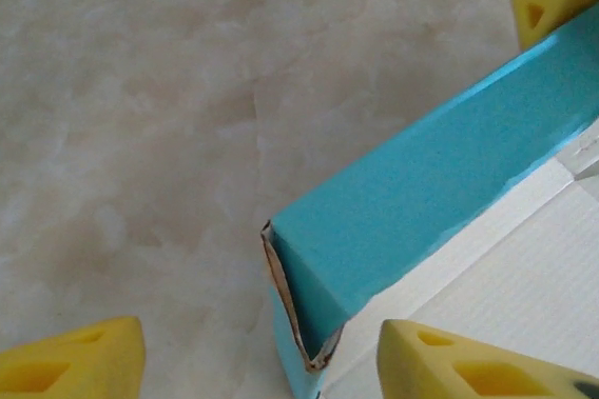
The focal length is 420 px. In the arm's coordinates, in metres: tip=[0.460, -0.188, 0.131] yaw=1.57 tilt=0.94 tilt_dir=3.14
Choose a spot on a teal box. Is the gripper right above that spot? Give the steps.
Teal box: pixel (347, 240)
Spot straight below the gripper: (258, 374)
Gap right in the picture ≈ 0.016 m
Gap up in the picture ≈ 0.014 m
Picture right, in the arm's axes = (cos(yaw), sin(yaw)) = (cos(1.57), sin(1.57)) = (0.001, 1.000)
Picture up, in the arm's axes = (-sin(yaw), cos(yaw)) = (-1.000, 0.001)
Move = gap right × picture right + gap up × picture up = 0.016 × (0.001, 1.000) + 0.014 × (-1.000, 0.001) = (-0.014, 0.016) m
New position = tip + move = (0.460, -0.188) + (-0.014, 0.016) = (0.446, -0.172) m
Distance to move = √((-0.014)² + 0.016²) = 0.021 m
Lined up (within 0.02 m)? 0.021 ≥ 0.02, so no
